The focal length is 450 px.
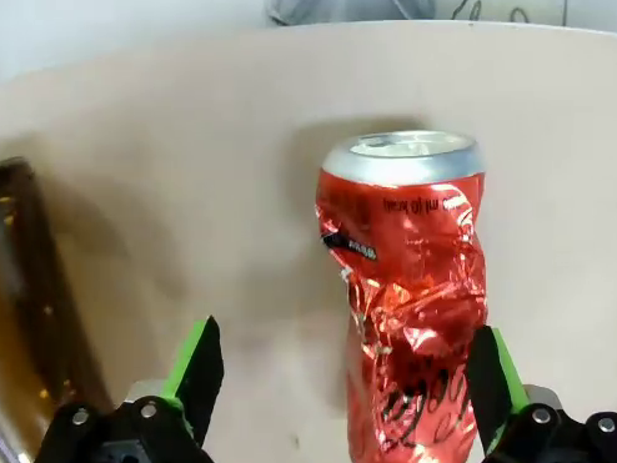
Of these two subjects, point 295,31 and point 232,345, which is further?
point 232,345

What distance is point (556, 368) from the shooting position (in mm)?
213

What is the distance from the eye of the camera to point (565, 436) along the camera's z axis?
0.09m

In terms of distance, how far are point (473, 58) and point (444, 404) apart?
0.13m

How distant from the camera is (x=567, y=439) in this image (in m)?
0.09

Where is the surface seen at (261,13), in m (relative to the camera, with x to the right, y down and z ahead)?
(-0.100, -0.461, 0.878)

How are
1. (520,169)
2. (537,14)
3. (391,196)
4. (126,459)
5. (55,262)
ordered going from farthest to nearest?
(537,14)
(520,169)
(55,262)
(391,196)
(126,459)

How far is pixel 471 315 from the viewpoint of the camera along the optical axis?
13.6cm

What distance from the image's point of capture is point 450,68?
0.15m

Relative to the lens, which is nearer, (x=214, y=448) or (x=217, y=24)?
(x=214, y=448)

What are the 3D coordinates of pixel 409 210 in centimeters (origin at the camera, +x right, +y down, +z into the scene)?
(2.7, -0.6, 12.0)

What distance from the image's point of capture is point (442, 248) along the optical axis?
125 mm

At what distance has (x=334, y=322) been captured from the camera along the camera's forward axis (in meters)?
0.18

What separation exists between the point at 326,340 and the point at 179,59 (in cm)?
12.1

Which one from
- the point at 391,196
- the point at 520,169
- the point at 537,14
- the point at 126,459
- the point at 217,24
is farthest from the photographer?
the point at 537,14

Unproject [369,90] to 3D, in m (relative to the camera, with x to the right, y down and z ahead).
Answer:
(0.021, -0.050, 0.153)

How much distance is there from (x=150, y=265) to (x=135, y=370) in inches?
1.91

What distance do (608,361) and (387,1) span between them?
0.91 metres

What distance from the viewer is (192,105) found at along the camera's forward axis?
0.478 feet

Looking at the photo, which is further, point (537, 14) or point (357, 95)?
point (537, 14)

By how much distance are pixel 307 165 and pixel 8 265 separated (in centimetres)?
10.5

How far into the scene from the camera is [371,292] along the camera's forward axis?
0.13 metres

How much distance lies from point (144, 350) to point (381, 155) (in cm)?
12.1
